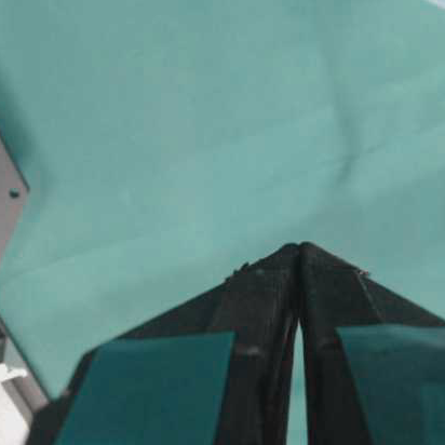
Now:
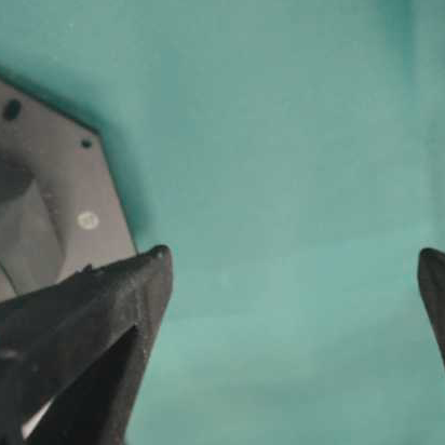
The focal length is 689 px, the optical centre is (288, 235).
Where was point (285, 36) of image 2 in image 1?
out of view
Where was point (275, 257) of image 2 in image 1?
[176, 166]
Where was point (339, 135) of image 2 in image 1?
[218, 20]
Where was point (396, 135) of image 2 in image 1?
[278, 12]
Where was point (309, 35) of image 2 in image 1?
out of view
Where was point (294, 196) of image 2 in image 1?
[182, 94]
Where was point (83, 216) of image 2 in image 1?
out of view
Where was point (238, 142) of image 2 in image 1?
[111, 40]
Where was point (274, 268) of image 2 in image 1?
[177, 178]
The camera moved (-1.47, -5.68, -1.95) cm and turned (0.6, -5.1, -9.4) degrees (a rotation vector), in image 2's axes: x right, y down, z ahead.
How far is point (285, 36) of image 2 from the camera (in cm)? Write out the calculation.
Match in image 1: out of view, so can't triangulate
Depth by eye ≈ 36.1 cm
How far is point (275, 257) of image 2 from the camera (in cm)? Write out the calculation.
Match in image 1: (176, 166)
Lens distortion: small
Without the rotation = (176, 166) rotated by (-0.6, 5.1, 9.4) degrees = (250, 162)
Parallax in y = 162 - 257 = -95 px
Pixels from centre = 162 - 235 = -73 px
Depth = (focal length · move down - pixels from centre · move ahead) / parallax = (689 · (-5.68) - (-73) · (-1.95)) / (-95) = (-3913.52 - 142.35) / (-95) = -4055.87 / (-95) = 42.7 cm
